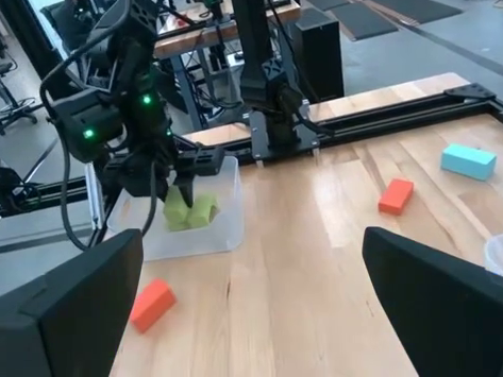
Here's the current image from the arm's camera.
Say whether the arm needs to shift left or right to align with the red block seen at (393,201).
right
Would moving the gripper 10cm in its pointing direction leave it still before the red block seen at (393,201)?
yes
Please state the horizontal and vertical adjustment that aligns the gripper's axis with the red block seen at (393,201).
22.3cm right / 13.6cm down
